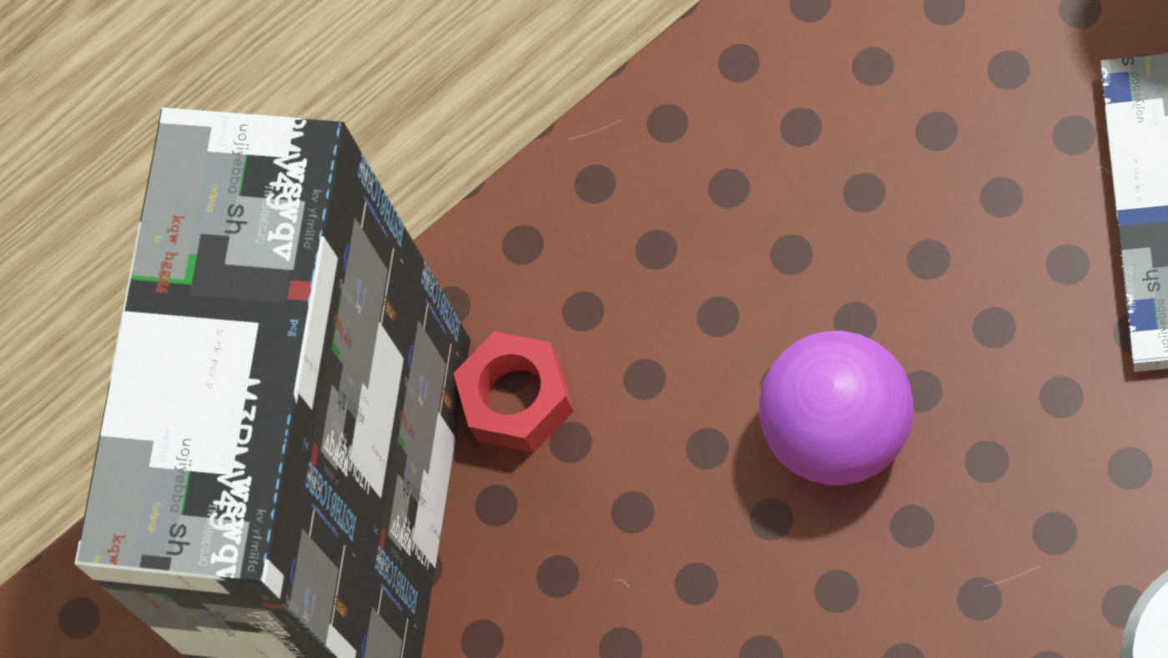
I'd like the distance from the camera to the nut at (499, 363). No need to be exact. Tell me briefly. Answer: Approximately 125 centimetres.
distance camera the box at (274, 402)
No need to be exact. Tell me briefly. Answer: I'd estimate 102 centimetres.
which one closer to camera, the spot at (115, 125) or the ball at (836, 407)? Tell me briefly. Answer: It's the ball at (836, 407).
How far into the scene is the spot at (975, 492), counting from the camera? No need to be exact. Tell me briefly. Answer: I'd estimate 121 centimetres.
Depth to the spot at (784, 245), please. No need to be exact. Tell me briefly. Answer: 126 centimetres from the camera.
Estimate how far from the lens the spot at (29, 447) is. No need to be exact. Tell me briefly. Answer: Around 226 centimetres.
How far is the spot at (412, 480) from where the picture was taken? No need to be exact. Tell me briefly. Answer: It's about 119 centimetres away.
